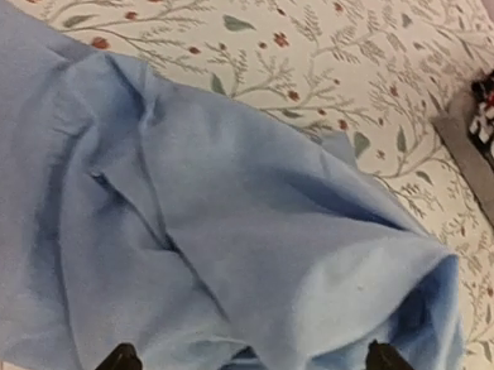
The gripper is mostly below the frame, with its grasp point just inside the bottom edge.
Is the cloth seen at (x=61, y=205) on the gripper's line, within 2 in?

no

How far forward must the end effector still travel before its fingertips draw even with the cloth seen at (x=61, y=205)? Round it. Answer in a sentence.

The approach-axis offset between the TCP and the cloth seen at (x=61, y=205) is 4 in.

